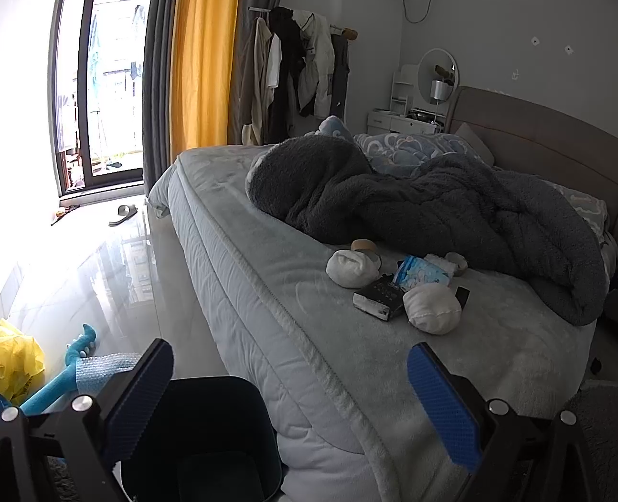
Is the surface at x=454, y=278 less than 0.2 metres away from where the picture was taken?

No

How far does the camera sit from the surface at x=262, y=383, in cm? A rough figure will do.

Around 36 centimetres

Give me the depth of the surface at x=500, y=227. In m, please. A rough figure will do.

Around 0.55 metres

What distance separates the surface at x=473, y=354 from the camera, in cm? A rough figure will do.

Around 29 centimetres

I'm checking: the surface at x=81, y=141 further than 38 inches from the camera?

Yes

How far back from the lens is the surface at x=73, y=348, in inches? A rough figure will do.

Around 25 inches

